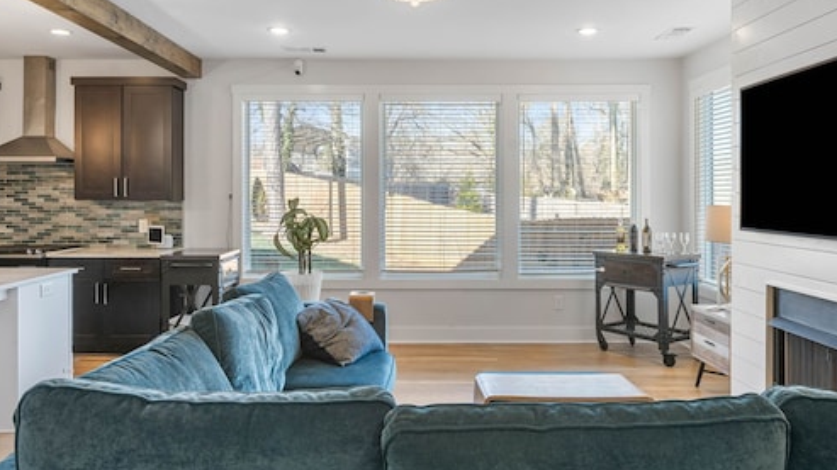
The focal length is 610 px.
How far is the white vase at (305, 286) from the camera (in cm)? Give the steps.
Endpoints: (282, 273), (323, 273)
Actual size ~ 30.8 cm
Apparent size = 323 - 282 = 41 px
Distance from the camera = focal length * actual size / apparent size = 610 * 30.8 / 41 = 458.2 cm
